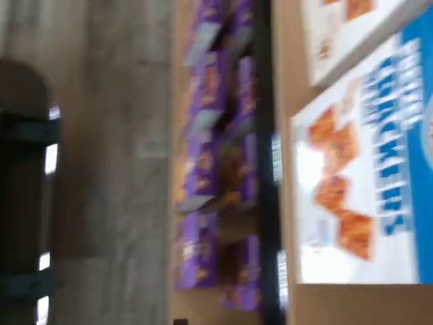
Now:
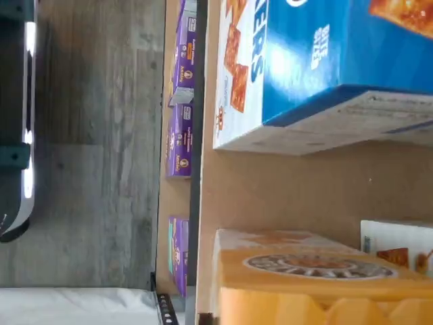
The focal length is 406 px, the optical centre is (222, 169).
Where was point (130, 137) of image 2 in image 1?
[134, 246]
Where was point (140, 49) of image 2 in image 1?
[143, 158]
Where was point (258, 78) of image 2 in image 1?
[399, 234]
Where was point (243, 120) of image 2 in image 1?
[374, 271]
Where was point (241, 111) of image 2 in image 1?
[366, 259]
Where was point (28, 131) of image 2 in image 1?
[44, 253]
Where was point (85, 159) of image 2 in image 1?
[88, 273]
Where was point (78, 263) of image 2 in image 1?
out of view
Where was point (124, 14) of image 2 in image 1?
[127, 126]
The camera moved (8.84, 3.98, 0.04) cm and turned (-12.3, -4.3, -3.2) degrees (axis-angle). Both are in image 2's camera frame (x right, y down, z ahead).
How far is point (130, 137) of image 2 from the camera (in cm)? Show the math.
In image 1: (134, 246)
Lens distortion: small
With the camera's turn undone = (134, 246) rotated by (12.3, 4.3, 3.2) degrees = (165, 153)
Shift in x = 165 - 130 = 35 px
Pixels from centre = 165 - 222 = -57 px
Depth = (focal length * move right - pixels from centre * move ahead) / shift = (406 * 8.84 - (-57) * 0.04) / 35 = (3589.04 - (-2.28)) / 35 = 3591.32 / 35 = 102.6 cm
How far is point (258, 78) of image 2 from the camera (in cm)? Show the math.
In image 1: (399, 234)
Lens distortion: small
With the camera's turn undone = (399, 234) rotated by (12.3, 4.3, 3.2) degrees = (432, 158)
Shift in x = 432 - 258 = 174 px
Pixels from centre = 432 - 222 = 210 px
Depth = (focal length * move right - pixels from centre * move ahead) / shift = (406 * 8.84 - 210 * 0.04) / 174 = (3589.04 - 8.4) / 174 = 3580.64 / 174 = 20.6 cm
